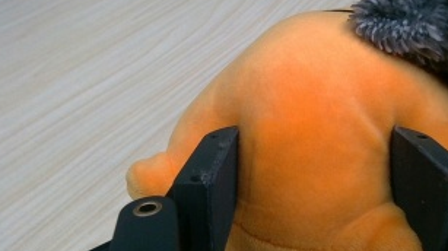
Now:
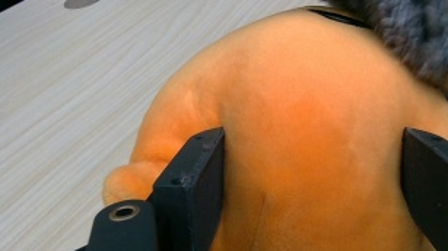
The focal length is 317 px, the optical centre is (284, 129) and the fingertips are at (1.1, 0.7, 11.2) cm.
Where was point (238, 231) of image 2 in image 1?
[343, 240]
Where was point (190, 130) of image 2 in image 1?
[304, 113]
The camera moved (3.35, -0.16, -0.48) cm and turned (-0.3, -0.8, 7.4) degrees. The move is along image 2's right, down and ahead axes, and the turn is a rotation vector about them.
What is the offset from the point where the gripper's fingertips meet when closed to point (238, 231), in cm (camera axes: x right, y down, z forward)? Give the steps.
Match in image 1: (343, 240)
Lens distortion: small
Without the rotation = (343, 240) rotated by (0.3, 0.8, -7.4) degrees = (361, 230)
Disparity in x = 361 - 238 = 123 px
Pixels from centre = 361 - 284 = 77 px
Depth = (focal length × move right - pixels from centre × move ahead) / disparity = (317 × 3.35 - 77 × (-0.48)) / 123 = (1061.95 - (-36.96)) / 123 = 1098.91 / 123 = 8.9 cm
Right of the camera = (x - centre x) × depth / focal length = (238 - 284) × 8.9 / 317 = -1.3 cm
Down from the camera = (y - centre y) × depth / focal length = (231 - 129) × 8.9 / 317 = 2.9 cm
Offset = (right, down, depth) - fingertips = (-1.3, 2.9, 8.9) - (1.1, 0.7, 11.2) = (-2.4, 2.2, -2.3) cm
If I closed now, would that point be between the fingertips? maybe
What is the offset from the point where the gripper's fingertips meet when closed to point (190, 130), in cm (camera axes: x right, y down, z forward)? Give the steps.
Match in image 1: (304, 113)
Lens distortion: small
Without the rotation = (304, 113) rotated by (0.3, 0.8, -7.4) degrees = (306, 109)
Disparity in x = 306 - 190 = 116 px
Pixels from centre = 306 - 284 = 22 px
Depth = (focal length × move right - pixels from centre × move ahead) / disparity = (317 × 3.35 - 22 × (-0.48)) / 116 = (1061.95 - (-10.56)) / 116 = 1072.51 / 116 = 9.2 cm
Right of the camera = (x - centre x) × depth / focal length = (190 - 284) × 9.2 / 317 = -2.7 cm
Down from the camera = (y - centre y) × depth / focal length = (130 - 129) × 9.2 / 317 = 0.0 cm
Offset = (right, down, depth) - fingertips = (-2.7, 0.0, 9.2) - (1.1, 0.7, 11.2) = (-3.8, -0.7, -2.0) cm
If I closed now, would that point be between the fingertips? maybe
